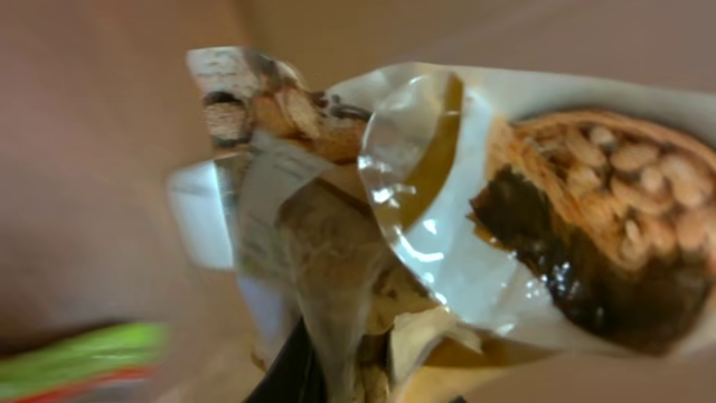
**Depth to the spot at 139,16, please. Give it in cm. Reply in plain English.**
The camera sees the spot at 139,16 at a depth of 32 cm.

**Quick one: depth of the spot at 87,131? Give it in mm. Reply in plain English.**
The z-distance from the camera to the spot at 87,131 is 276 mm.

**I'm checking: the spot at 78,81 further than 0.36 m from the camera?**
No.

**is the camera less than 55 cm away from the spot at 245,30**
Yes.

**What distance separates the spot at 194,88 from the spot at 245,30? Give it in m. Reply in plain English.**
A straight line from the spot at 194,88 to the spot at 245,30 would be 0.11 m long.

